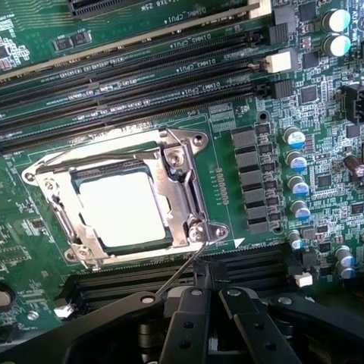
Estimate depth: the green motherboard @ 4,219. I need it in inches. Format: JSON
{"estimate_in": 7.0}
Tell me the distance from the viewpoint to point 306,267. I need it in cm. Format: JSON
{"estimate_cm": 17.4}
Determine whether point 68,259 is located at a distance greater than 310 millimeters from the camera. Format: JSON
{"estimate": false}
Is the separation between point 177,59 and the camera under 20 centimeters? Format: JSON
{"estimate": true}
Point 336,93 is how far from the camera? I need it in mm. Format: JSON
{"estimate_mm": 134}
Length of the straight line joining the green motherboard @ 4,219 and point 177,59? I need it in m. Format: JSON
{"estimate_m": 0.138}
